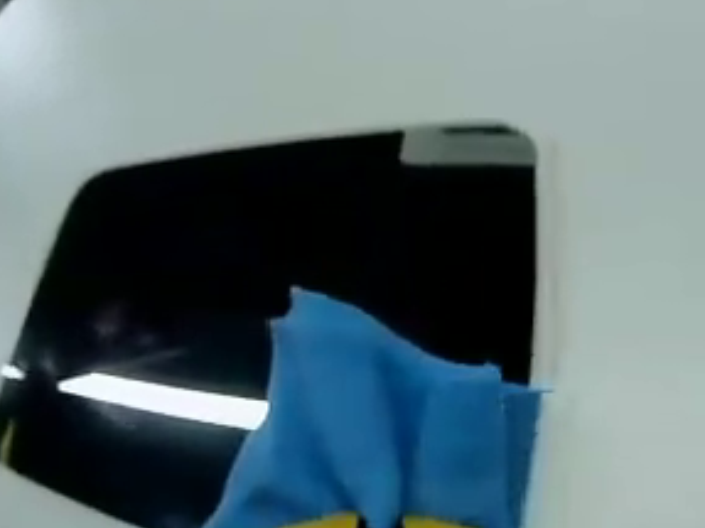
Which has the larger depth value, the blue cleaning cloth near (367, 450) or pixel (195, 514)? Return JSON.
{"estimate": "pixel (195, 514)"}
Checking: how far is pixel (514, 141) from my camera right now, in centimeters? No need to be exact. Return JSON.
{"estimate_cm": 17}
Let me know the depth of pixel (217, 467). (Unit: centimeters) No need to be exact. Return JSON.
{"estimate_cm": 15}
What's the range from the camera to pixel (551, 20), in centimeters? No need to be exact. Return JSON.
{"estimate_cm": 21}
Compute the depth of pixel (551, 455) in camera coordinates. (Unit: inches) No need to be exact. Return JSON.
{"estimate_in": 5}
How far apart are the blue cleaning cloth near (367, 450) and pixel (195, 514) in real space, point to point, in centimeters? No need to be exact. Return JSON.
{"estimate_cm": 7}
